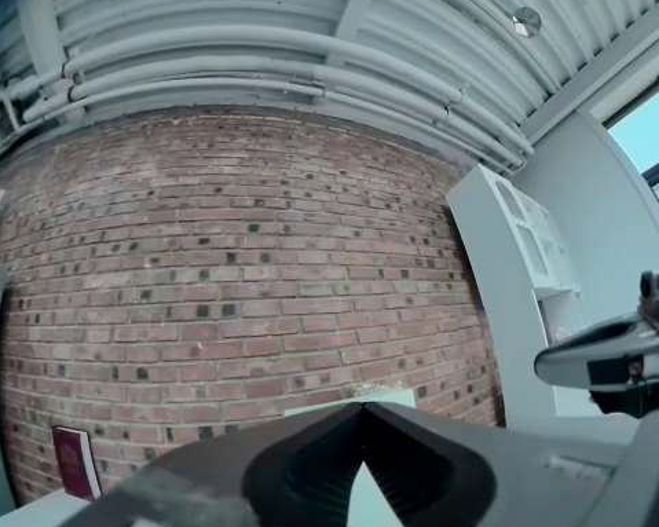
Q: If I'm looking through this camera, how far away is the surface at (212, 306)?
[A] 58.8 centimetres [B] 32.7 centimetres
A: A
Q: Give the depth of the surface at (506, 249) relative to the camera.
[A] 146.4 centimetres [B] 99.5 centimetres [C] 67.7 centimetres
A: C
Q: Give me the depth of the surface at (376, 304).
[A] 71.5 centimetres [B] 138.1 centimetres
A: A
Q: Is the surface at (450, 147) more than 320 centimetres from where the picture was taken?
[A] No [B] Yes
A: A
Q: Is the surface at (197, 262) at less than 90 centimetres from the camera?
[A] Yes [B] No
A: A
